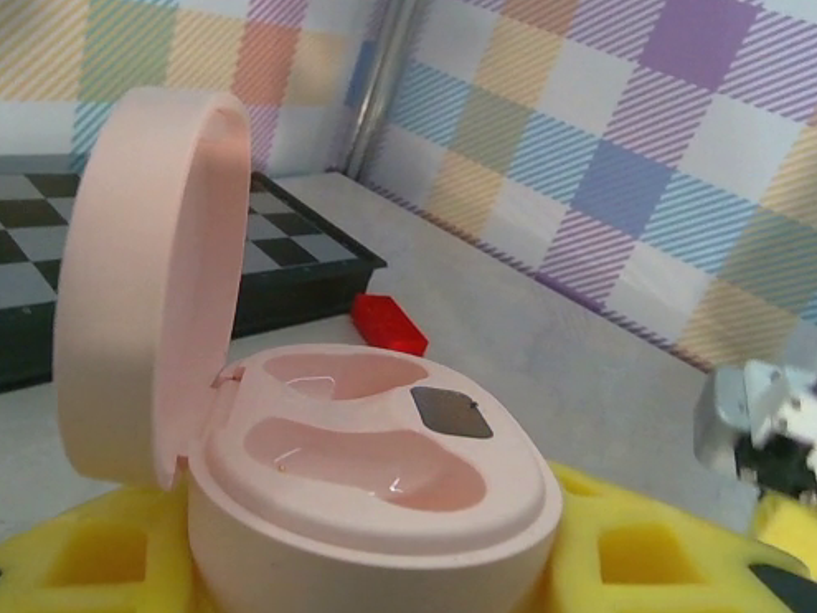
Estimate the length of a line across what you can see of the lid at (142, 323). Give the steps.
Real size ≈ 3.9 cm
Opposite edges: (117, 480), (179, 92)
Apparent size = √((179 - 117)² + (480 - 92)²) = 393 px
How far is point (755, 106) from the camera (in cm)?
65.7
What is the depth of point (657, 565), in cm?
6.8
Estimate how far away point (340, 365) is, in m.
0.099
